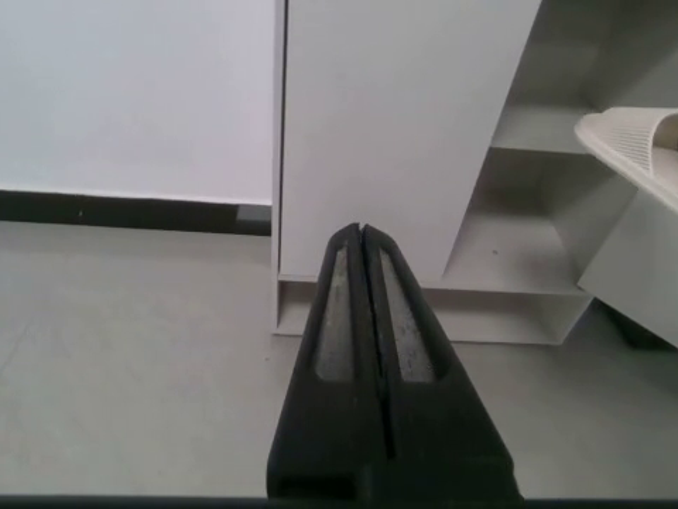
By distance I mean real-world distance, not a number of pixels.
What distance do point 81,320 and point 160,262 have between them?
0.169 m

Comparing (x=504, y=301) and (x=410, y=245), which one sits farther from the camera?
(x=504, y=301)

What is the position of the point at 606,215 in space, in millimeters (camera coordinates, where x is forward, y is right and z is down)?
(681, 389, -56)

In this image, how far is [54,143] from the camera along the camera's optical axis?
0.789 m

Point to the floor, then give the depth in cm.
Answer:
(57, 369), 66.7 cm

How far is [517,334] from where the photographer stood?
821 mm

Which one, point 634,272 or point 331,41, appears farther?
point 634,272

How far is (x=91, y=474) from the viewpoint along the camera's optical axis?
0.569 metres

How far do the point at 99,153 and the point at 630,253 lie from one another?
34.27 inches

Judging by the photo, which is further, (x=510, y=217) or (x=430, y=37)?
(x=510, y=217)

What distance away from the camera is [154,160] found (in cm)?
82.3

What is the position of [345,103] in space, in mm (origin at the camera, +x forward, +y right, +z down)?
(502, 6, -163)

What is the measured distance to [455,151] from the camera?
21.71 inches

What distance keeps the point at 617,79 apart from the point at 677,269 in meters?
0.280

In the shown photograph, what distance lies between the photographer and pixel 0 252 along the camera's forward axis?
31.91 inches

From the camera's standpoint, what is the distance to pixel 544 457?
0.674 metres

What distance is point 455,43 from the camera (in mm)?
470

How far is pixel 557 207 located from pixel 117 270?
0.787m
